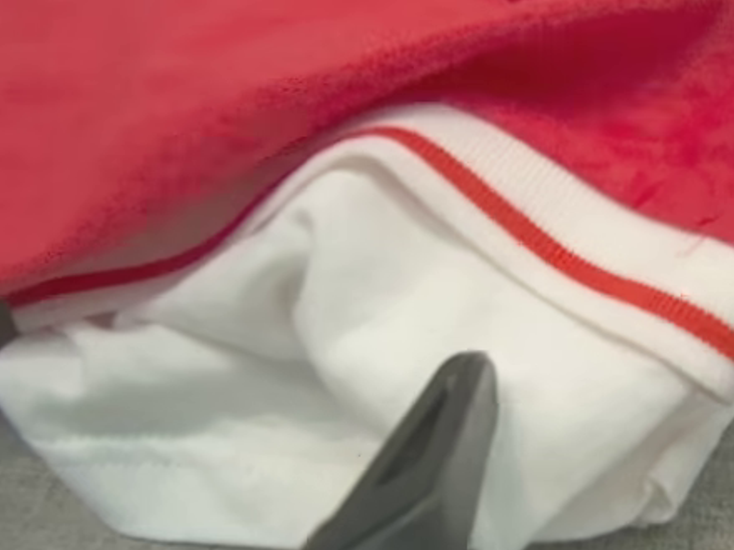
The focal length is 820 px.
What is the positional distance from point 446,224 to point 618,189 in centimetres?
2.5

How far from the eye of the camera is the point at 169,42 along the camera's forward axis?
0.523ft

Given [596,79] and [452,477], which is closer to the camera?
[452,477]

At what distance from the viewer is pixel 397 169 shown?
0.398ft

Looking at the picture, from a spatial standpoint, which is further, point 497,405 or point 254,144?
point 254,144

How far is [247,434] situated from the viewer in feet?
0.49

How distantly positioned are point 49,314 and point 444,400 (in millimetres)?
88

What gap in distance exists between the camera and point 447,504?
0.286 ft

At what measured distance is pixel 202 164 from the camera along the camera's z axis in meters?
0.14

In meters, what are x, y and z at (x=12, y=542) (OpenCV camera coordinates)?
(-0.062, 0.049, 0.172)

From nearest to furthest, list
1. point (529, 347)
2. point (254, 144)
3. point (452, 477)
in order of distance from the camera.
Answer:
point (452, 477) < point (529, 347) < point (254, 144)

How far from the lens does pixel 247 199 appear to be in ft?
0.47

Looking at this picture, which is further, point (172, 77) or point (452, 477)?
point (172, 77)

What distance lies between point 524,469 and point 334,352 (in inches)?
1.30

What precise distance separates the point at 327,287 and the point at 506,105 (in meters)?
0.04

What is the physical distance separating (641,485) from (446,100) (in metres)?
0.06

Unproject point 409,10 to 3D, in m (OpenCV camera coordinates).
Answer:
(0.007, -0.044, 0.141)

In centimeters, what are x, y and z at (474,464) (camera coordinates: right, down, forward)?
(1.2, 2.2, 9.6)

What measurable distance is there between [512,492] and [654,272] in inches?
1.37

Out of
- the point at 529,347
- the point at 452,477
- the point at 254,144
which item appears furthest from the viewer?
the point at 254,144

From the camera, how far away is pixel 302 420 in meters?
0.15

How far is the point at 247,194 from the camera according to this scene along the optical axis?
142 millimetres

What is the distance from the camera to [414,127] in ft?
0.41
